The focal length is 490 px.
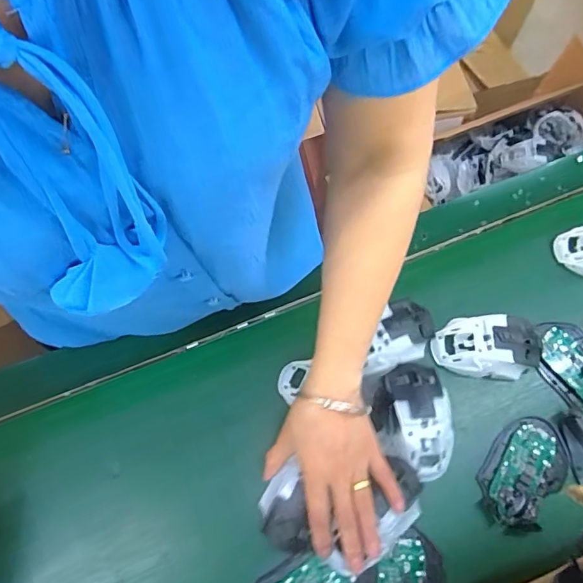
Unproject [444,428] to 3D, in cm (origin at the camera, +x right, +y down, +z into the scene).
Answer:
(15.2, 13.7, 47.6)

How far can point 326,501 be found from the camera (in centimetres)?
42.7

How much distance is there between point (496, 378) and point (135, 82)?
477mm

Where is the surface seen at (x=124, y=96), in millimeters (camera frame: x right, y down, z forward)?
(-67, -77, 200)

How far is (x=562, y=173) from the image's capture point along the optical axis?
64.1 centimetres

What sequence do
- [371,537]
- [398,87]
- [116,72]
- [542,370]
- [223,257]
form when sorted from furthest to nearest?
[542,370] > [371,537] > [223,257] > [398,87] > [116,72]

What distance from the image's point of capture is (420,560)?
0.442 m

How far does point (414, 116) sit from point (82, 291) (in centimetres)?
23.6

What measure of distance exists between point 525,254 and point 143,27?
555mm

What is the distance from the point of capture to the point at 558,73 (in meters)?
1.046

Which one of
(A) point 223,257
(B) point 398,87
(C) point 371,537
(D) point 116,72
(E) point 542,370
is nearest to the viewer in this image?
(D) point 116,72

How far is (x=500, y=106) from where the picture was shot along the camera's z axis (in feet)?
3.812

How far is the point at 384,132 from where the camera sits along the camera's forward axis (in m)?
0.346

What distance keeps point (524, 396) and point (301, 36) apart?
17.83 inches

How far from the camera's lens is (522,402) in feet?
1.691

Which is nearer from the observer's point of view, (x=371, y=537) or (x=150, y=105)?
(x=150, y=105)

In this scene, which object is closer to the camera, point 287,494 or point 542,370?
point 287,494

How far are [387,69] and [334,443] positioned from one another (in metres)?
0.298

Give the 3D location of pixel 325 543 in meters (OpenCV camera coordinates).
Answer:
(0.031, 0.232, 0.433)

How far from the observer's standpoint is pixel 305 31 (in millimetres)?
210

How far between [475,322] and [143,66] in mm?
439

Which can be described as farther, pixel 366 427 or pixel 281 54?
pixel 366 427

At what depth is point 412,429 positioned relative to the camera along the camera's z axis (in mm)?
474
